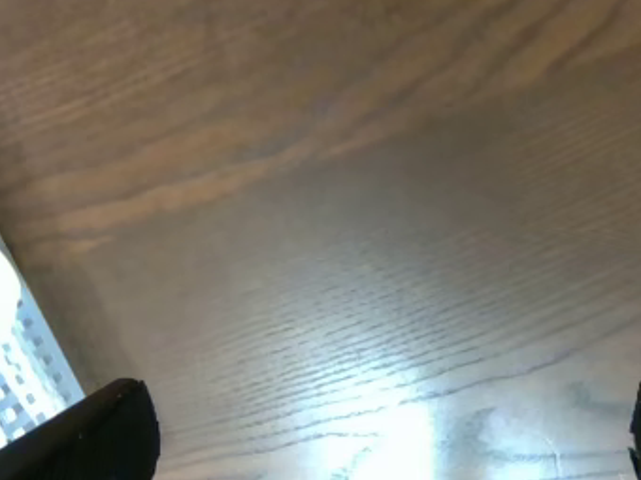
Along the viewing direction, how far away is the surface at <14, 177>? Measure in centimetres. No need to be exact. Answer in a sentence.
The surface at <14, 177> has a depth from the camera of 41 cm.
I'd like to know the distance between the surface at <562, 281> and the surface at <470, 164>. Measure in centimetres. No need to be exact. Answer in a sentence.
The real-world distance between the surface at <562, 281> and the surface at <470, 164> is approximately 9 cm.
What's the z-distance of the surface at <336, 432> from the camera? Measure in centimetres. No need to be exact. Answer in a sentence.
The surface at <336, 432> has a depth from the camera of 40 cm.
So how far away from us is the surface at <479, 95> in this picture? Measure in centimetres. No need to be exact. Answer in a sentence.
The camera sees the surface at <479, 95> at a depth of 34 cm.
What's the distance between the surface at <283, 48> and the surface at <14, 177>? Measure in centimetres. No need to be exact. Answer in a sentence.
Measured in 3D, the distance from the surface at <283, 48> to the surface at <14, 177> is 20 cm.
